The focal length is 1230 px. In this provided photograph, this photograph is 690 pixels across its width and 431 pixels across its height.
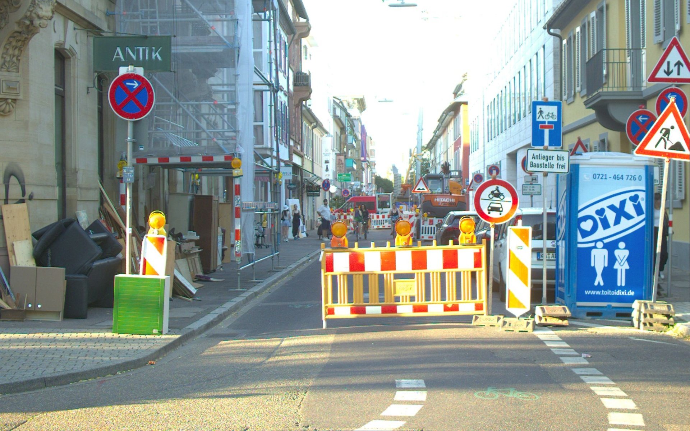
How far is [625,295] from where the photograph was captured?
55.2 ft

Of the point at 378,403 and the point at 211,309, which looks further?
the point at 211,309

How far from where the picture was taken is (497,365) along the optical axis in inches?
473

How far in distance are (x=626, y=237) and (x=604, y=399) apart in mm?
7125

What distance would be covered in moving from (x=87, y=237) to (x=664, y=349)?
7.89m

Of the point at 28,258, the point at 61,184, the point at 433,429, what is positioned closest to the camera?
the point at 433,429

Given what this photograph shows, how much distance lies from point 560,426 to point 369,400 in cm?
169

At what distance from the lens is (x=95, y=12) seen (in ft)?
64.7

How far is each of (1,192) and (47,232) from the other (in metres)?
0.90

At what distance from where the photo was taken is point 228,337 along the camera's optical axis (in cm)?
1578

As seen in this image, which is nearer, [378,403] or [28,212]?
[378,403]

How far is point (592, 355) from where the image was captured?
509 inches

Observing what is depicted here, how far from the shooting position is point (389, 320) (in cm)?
1661

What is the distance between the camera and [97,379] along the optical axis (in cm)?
1129

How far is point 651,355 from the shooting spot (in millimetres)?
13072

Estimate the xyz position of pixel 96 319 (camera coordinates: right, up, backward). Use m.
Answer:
(-3.34, -1.46, -16.71)

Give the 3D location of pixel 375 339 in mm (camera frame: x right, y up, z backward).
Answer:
(388, -1496, -14426)

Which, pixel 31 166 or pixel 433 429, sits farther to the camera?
pixel 31 166

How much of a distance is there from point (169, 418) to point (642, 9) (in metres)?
25.0

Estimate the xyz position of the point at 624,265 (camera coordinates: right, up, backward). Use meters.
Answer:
(3.84, -0.74, -16.83)

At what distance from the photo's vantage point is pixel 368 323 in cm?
1634

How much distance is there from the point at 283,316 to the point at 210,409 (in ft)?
28.7

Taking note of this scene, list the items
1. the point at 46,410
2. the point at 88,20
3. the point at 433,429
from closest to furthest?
the point at 433,429
the point at 46,410
the point at 88,20
